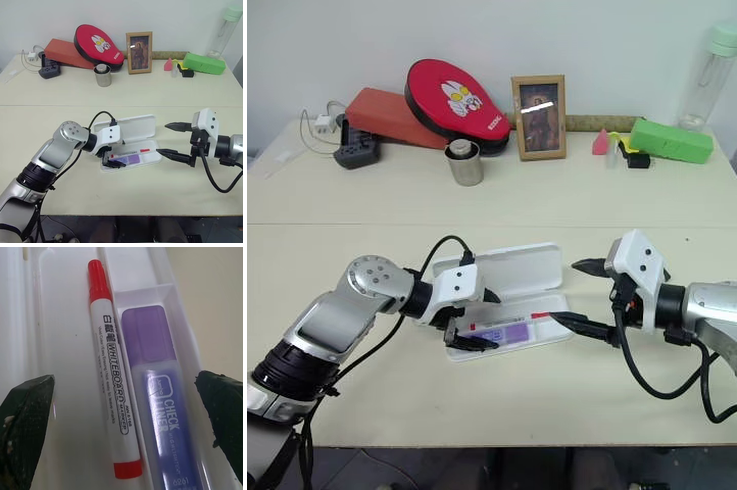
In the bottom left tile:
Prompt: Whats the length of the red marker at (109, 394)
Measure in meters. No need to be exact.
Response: about 0.12 meters

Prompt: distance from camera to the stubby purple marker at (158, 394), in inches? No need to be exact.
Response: about 4 inches

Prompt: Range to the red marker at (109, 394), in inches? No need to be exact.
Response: about 4 inches

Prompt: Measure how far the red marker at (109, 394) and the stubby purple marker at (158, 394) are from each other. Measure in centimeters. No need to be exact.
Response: about 2 centimeters

